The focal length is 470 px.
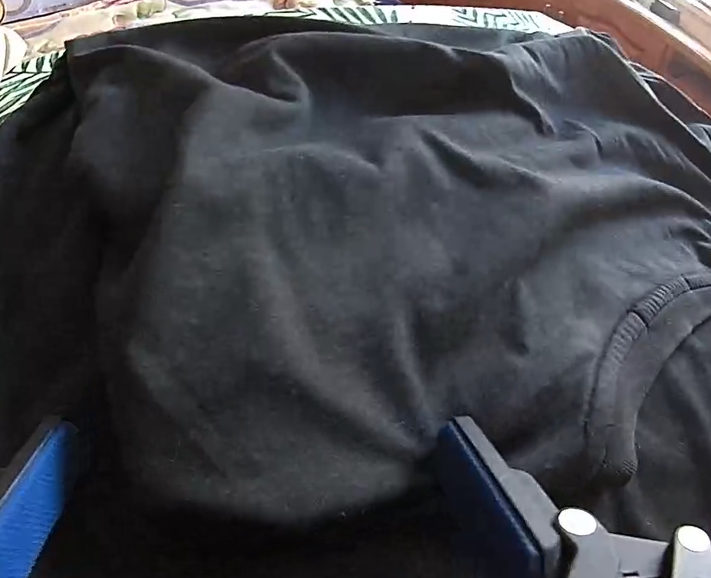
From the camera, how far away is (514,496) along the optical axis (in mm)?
80

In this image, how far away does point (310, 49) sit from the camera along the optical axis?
170 millimetres

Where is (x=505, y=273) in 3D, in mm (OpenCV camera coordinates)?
(47, -5, 144)

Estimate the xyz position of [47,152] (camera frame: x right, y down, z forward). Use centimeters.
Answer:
(-11.0, -5.2, 14.2)

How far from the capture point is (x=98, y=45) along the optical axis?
0.547 ft

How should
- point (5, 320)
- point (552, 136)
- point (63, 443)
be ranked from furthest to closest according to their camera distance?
point (552, 136) → point (5, 320) → point (63, 443)

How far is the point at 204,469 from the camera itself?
0.290 ft

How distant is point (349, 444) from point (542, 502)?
0.146 ft

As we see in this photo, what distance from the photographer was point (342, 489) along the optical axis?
0.314 feet

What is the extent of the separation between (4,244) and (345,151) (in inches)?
4.45

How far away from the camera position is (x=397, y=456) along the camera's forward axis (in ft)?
0.34

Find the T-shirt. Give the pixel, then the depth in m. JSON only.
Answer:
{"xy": [384, 246], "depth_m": 0.132}

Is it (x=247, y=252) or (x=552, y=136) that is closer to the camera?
(x=247, y=252)

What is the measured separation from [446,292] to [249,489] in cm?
7.5

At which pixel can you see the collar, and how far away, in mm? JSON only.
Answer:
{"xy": [643, 337], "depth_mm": 146}

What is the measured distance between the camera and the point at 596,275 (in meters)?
0.16

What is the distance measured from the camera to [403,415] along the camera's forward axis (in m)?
0.11

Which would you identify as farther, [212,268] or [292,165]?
[292,165]

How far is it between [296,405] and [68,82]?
0.16 meters
